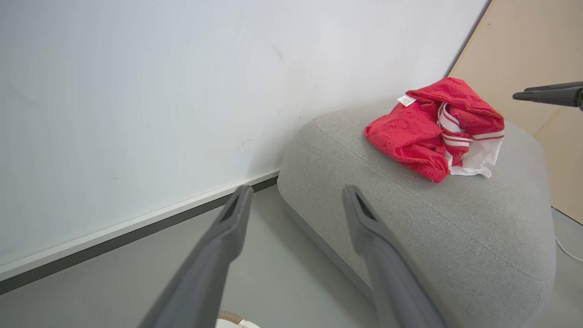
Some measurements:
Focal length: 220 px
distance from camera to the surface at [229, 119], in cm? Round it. 51 centimetres
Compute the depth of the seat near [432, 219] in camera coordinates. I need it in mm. 370 millimetres
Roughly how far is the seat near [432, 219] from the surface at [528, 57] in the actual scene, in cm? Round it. 147 centimetres
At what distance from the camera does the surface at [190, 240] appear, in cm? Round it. 56 centimetres
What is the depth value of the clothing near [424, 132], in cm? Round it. 39 centimetres
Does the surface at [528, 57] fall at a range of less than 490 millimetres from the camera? No
